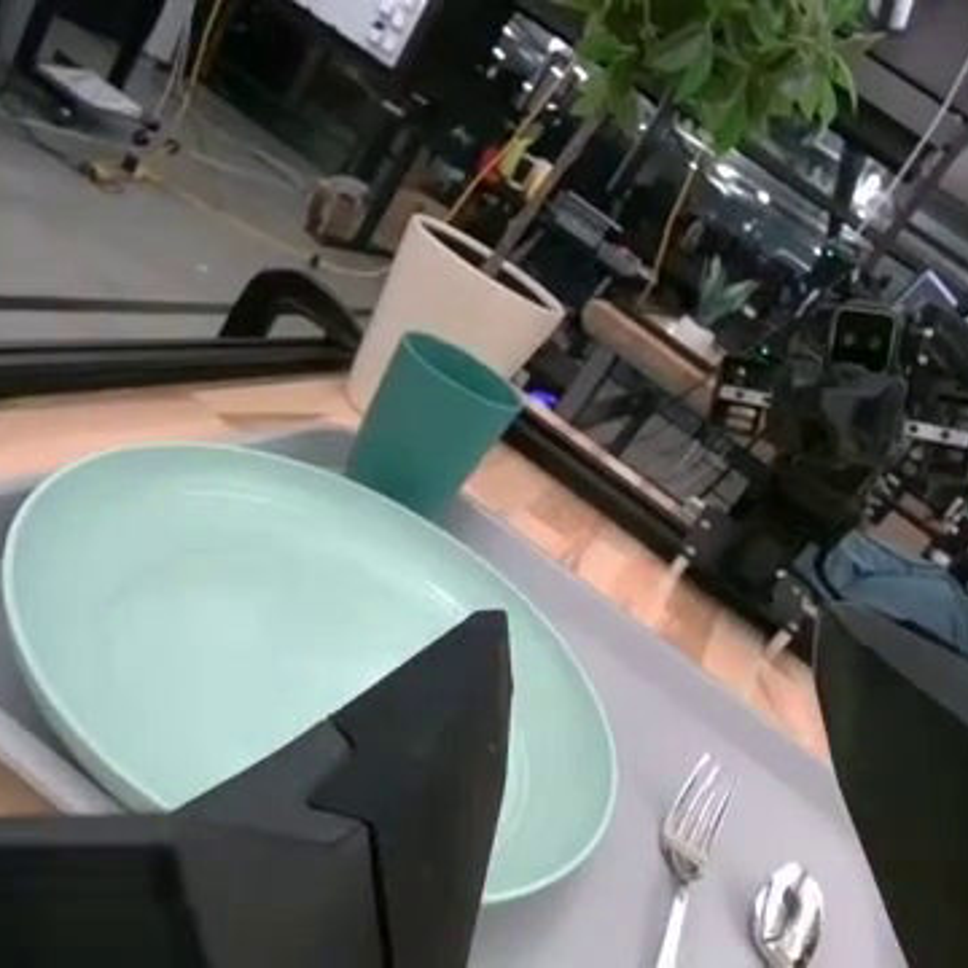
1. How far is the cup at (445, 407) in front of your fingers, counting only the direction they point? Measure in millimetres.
The forward distance from the fingertips along the gripper's pointing direction to the cup at (445, 407) is 358 millimetres.
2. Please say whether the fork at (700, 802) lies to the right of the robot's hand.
Yes.
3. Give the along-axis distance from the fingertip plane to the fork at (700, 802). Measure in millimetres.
The fork at (700, 802) lies ahead of the gripper tips, along the gripper axis, by 281 millimetres.
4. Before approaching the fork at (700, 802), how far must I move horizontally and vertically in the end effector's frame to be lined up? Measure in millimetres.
The sideways and vertical offset from the gripper's axis to the fork at (700, 802) is 52 millimetres to the right and 255 millimetres down.
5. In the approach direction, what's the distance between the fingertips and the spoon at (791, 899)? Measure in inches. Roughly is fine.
The approach depth from the fingertips to the spoon at (791, 899) is about 9 inches.
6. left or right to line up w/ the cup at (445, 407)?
With respect to the fingers, the cup at (445, 407) is located on the left.
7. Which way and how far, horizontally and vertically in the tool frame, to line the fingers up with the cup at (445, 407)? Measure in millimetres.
The sideways and vertical offset from the gripper's axis to the cup at (445, 407) is 84 millimetres to the left and 60 millimetres down.
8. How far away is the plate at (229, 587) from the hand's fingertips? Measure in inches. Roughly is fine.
The plate at (229, 587) is located 12 inches from the end effector's fingertips.
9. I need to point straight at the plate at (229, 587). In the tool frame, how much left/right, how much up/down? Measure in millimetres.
In the gripper's own frame, pointing the fingers straight at the plate at (229, 587) calls for a shift of 164 millimetres to the left and 112 millimetres down.
